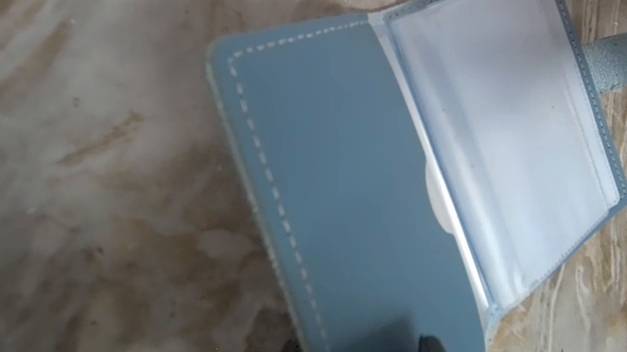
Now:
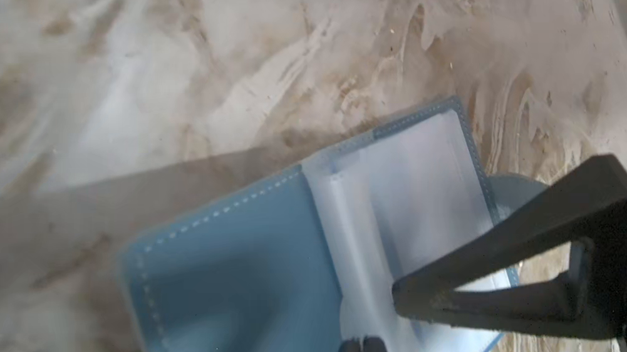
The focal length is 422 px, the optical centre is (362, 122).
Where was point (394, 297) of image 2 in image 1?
moved
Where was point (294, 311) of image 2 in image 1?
moved
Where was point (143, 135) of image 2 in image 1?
[168, 7]
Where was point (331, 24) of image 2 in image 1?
out of view
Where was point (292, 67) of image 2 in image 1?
out of view
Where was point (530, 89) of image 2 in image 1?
out of view
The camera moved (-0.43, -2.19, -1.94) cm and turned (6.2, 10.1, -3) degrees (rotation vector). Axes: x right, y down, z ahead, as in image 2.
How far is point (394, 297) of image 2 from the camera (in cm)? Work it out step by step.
In image 1: it moved, so can't triangulate
Estimated depth ≈ 13.9 cm
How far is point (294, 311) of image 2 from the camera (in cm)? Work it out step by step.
In image 1: it moved, so can't triangulate
Estimated depth ≈ 12.3 cm
